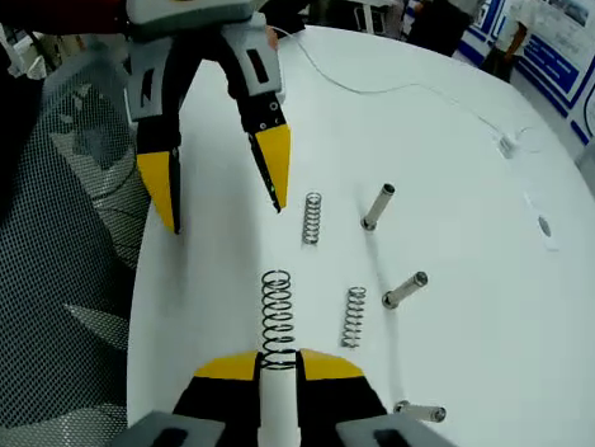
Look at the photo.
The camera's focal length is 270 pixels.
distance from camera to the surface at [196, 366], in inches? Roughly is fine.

7in.

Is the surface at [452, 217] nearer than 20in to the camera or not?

Yes.

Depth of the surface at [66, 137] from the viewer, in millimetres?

175mm.

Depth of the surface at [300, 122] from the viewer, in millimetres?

349mm.

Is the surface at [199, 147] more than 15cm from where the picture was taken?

Yes.

